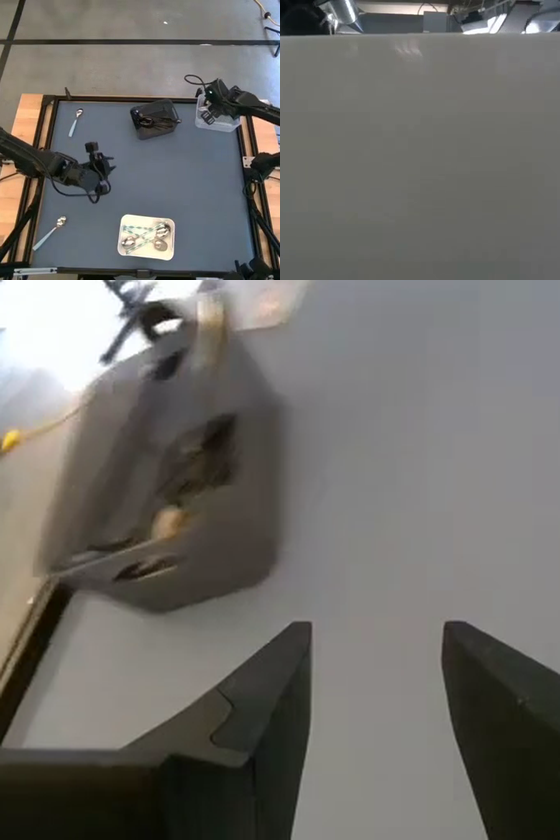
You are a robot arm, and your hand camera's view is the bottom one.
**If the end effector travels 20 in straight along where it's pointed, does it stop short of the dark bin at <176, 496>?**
Nope.

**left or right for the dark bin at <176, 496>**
Left.

